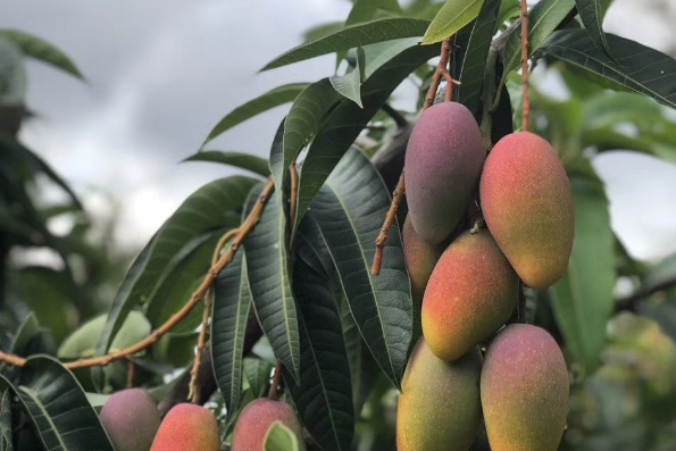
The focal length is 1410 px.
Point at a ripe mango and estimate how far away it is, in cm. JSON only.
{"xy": [528, 207], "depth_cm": 92.5}
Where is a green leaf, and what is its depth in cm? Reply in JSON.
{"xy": [355, 257], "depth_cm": 111.9}
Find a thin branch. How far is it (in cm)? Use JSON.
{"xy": [200, 348], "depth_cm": 114.5}
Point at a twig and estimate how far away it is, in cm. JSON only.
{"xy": [522, 28], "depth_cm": 100.3}
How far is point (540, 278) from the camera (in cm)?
91.8
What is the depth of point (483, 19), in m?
1.070
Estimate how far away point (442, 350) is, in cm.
93.3
